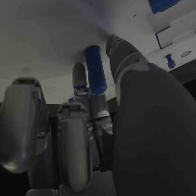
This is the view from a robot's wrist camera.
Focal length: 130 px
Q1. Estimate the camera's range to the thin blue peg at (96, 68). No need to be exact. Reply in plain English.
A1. 119mm.

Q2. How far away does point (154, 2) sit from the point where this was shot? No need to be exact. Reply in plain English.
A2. The depth is 59mm.

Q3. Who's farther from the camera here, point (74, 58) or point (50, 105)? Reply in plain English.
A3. Point (50, 105) lies farther out.

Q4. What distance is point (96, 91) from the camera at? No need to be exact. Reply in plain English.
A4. I'd estimate 118mm.

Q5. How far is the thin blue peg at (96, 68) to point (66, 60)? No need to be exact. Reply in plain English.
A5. ~37mm

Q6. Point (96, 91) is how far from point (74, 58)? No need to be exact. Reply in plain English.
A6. Roughly 41mm in a straight line.

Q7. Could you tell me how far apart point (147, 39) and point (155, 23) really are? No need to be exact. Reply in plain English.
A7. Approximately 47mm.

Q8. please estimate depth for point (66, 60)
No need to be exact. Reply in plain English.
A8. 133mm from the camera.

